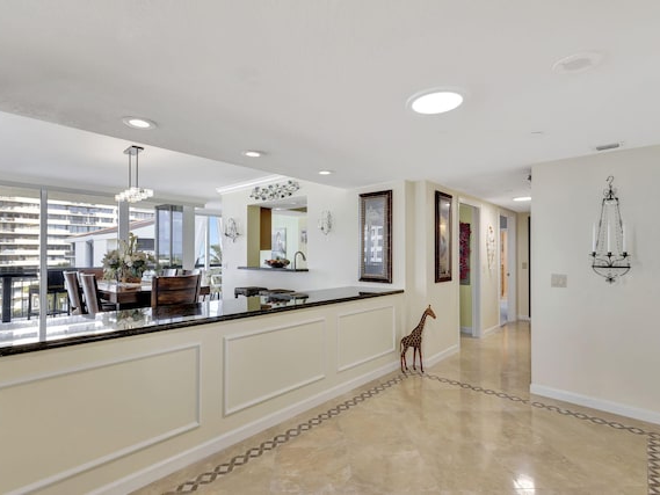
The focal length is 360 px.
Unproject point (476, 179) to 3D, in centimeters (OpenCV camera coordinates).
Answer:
(162, -76, 390)

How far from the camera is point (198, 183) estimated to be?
5.92 metres

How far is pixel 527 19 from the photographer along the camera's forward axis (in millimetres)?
1257

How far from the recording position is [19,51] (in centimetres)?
144

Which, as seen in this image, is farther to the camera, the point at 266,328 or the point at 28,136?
the point at 28,136

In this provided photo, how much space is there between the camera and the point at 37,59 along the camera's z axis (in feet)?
4.95

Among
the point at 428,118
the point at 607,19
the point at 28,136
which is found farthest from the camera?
the point at 28,136

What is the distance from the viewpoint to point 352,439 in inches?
97.3

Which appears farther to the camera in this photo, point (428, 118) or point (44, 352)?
point (428, 118)

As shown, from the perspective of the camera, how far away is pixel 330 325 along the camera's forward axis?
3.20 meters

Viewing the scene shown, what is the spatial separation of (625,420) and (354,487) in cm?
231

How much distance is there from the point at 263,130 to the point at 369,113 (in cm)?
73

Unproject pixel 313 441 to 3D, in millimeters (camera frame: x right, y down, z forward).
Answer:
(-110, 1342, 2463)

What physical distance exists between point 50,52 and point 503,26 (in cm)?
177

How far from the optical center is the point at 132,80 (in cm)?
169

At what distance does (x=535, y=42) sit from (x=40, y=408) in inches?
104

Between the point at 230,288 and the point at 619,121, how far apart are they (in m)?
5.56

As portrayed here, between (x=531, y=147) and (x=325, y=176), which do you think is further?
(x=325, y=176)

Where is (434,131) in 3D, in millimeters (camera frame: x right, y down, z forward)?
(714, -790, 2411)

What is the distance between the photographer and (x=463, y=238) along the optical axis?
18.1ft

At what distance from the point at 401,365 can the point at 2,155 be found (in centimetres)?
535

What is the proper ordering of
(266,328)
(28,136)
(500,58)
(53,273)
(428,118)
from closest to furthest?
(500,58) → (428,118) → (266,328) → (28,136) → (53,273)

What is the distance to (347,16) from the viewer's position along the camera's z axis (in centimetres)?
125
